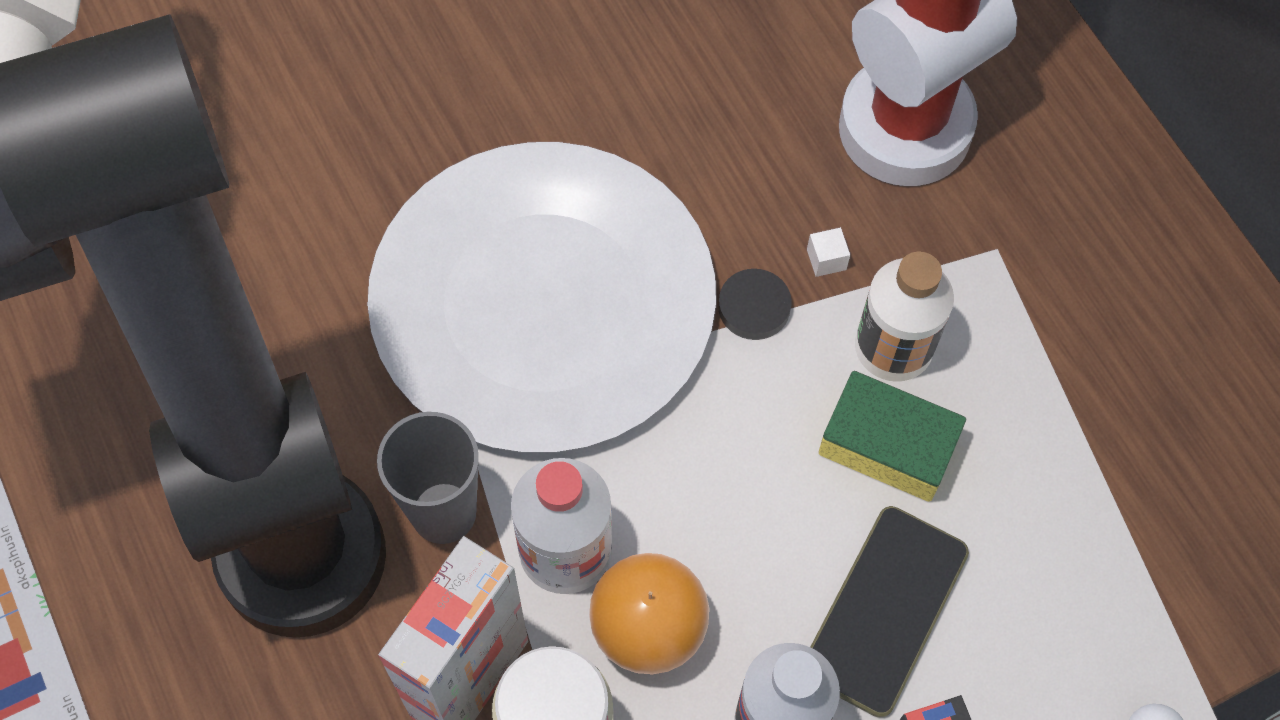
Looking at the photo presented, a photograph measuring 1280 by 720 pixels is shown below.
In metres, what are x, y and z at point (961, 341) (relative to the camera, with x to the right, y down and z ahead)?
(0.245, -0.014, 1.273)

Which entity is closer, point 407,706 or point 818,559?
point 407,706

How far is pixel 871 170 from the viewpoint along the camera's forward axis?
132.3cm

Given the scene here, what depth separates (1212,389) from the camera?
4.132 ft

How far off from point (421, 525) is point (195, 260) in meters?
0.34

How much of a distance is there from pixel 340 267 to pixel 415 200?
0.08 m

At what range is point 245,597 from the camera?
114.8cm

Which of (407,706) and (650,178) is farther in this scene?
(650,178)

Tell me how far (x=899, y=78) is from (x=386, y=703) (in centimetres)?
57.7

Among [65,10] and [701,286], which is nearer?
[65,10]

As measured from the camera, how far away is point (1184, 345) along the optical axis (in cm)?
127.4

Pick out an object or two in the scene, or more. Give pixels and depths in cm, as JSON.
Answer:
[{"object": "sponge", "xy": [891, 436], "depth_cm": 119.9}]

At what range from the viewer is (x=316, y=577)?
3.754 feet

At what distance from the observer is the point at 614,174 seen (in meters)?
1.31

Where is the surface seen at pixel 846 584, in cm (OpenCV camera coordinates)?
(14.6, 15.9, 118.4)

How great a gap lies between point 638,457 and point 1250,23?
1.872 ft

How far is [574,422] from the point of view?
48.29 inches

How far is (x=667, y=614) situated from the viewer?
1106mm
